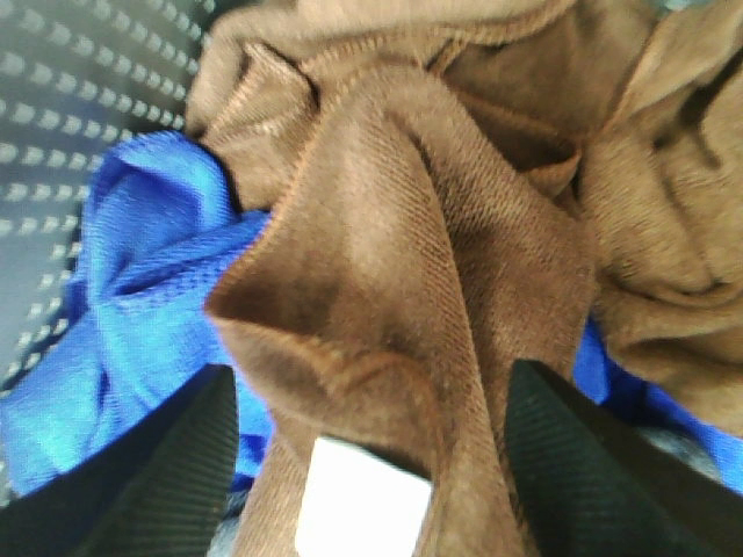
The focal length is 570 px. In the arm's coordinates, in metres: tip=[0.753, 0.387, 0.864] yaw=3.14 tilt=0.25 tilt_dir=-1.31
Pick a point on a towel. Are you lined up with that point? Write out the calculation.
Towel: at (441, 232)
Where the gripper would land: (369, 400)
Gap right in the image: about 0.016 m
Gap up in the image: about 0.033 m
Image right, in the arm's axes = (cos(yaw), sin(yaw)) = (cos(3.14), sin(3.14)) = (-1.000, 0.002)
Image up, in the arm's axes = (-sin(yaw), cos(yaw)) = (-0.002, -1.000)
Move = gap right * image right + gap up * image up = 0.016 * (-1.000, 0.002) + 0.033 * (-0.002, -1.000) = (-0.016, -0.033) m
Goal = tip + move = (0.753, 0.387) + (-0.016, -0.033) = (0.737, 0.354) m
Distance to move = sqrt((-0.016)^2 + (-0.033)^2) = 0.037 m
Lined up (within 0.02 m)? 0.037 >= 0.02, so no
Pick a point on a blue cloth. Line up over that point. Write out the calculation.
Blue cloth: at (141, 315)
Where the gripper would land: (369, 400)
Gap right in the image: about -0.067 m
Gap up in the image: about 0.008 m
Image right, in the arm's axes = (cos(yaw), sin(yaw)) = (cos(3.14), sin(3.14)) = (-1.000, 0.002)
Image up, in the arm's axes = (-sin(yaw), cos(yaw)) = (-0.002, -1.000)
Move = gap right * image right + gap up * image up = -0.067 * (-1.000, 0.002) + 0.008 * (-0.002, -1.000) = (0.067, -0.008) m
Goal = tip + move = (0.753, 0.387) + (0.067, -0.008) = (0.820, 0.379) m
Distance to move = sqrt(0.067^2 + (-0.008)^2) = 0.067 m
Lined up before the move (within 0.02 m)? 0.067 >= 0.02, so no
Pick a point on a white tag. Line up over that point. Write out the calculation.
White tag: at (361, 505)
Where the gripper would land: (369, 400)
Gap right in the image: about -0.002 m
Gap up in the image: about -0.028 m
Image right, in the arm's axes = (cos(yaw), sin(yaw)) = (cos(3.14), sin(3.14)) = (-1.000, 0.002)
Image up, in the arm's axes = (-sin(yaw), cos(yaw)) = (-0.002, -1.000)
Move = gap right * image right + gap up * image up = -0.002 * (-1.000, 0.002) + (-0.028) * (-0.002, -1.000) = (0.002, 0.028) m
Goal = tip + move = (0.753, 0.387) + (0.002, 0.028) = (0.755, 0.415) m
Distance to move = sqrt(0.002^2 + 0.028^2) = 0.028 m
Lined up before the move (within 0.02 m)? 0.028 >= 0.02, so no
